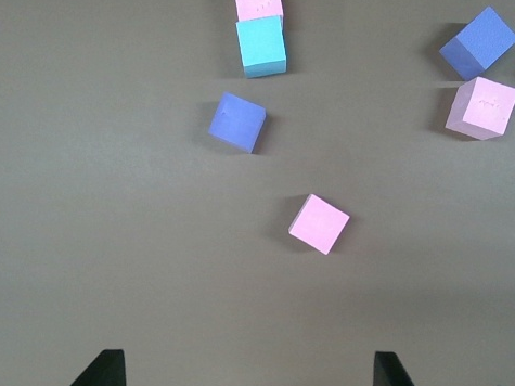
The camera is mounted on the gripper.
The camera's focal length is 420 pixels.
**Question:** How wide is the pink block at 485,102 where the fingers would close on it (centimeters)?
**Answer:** 7.7 cm

